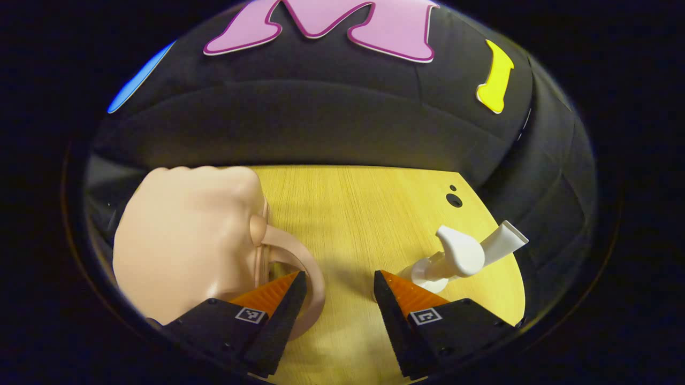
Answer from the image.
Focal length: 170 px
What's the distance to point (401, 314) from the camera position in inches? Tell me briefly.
I'd say 2.9 inches.
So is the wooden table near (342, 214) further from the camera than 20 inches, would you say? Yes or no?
no
